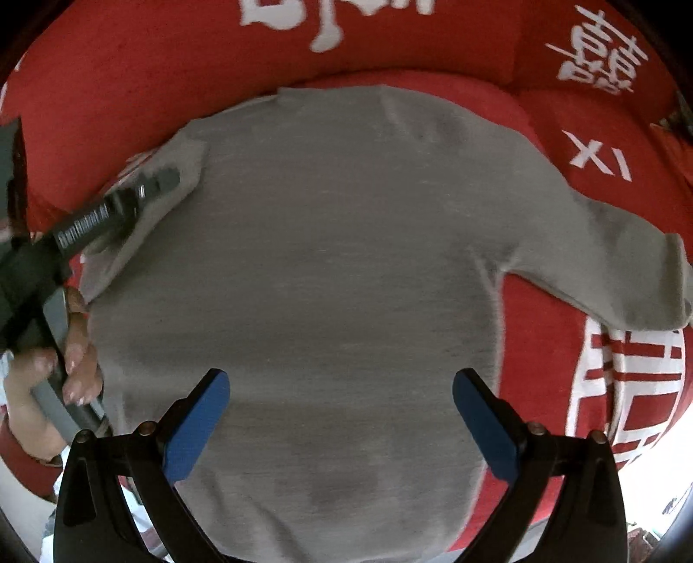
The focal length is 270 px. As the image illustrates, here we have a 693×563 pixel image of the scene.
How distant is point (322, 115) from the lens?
191 millimetres

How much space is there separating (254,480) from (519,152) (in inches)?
12.37

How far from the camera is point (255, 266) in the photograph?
6.70 inches

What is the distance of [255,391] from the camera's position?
15.1 centimetres

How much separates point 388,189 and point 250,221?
0.326 feet

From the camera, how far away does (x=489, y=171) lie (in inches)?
6.08

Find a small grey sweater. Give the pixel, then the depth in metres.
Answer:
(337, 260), 0.161 metres

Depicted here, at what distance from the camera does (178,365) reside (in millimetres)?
164

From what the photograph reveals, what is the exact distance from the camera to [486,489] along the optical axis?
0.126m

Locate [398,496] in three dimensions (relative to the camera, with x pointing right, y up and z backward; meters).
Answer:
(0.035, -0.127, -0.129)

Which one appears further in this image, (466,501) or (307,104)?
(307,104)

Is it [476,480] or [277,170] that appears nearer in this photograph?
[476,480]

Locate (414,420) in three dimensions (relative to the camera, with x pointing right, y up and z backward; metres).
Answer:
(0.041, -0.071, -0.136)

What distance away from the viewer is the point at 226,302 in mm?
168

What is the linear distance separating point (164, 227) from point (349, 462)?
24.3cm

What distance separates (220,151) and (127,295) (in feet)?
0.536

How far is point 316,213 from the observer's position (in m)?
0.171
